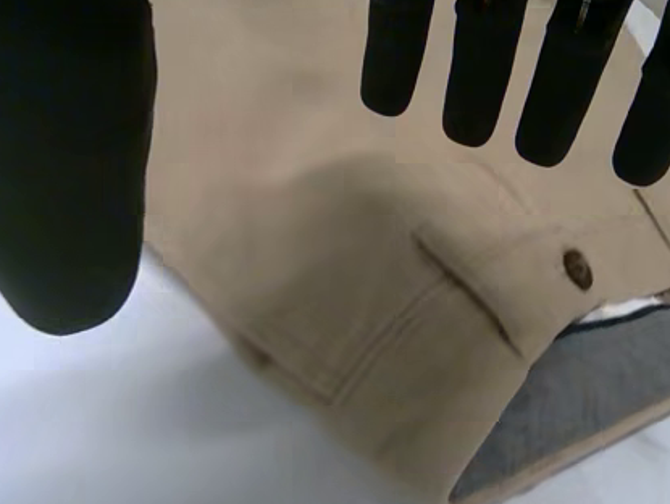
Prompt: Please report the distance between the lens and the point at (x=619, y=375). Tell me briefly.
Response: Approximately 25.4 cm.

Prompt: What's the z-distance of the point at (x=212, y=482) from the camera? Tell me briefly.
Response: 17.6 cm.

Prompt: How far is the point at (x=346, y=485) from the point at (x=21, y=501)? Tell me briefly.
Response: Around 8.5 cm, point to point.

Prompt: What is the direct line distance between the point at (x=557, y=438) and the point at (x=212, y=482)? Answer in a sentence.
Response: They're about 12.2 cm apart.

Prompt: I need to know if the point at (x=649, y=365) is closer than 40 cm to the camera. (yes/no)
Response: yes

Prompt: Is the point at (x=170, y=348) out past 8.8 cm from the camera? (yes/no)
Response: yes

